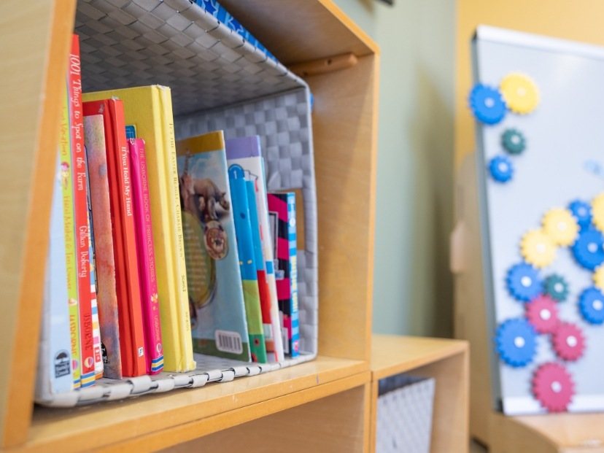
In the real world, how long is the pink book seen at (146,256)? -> 22.8 cm
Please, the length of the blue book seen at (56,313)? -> 19.0 cm
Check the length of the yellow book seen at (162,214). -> 28.0 cm
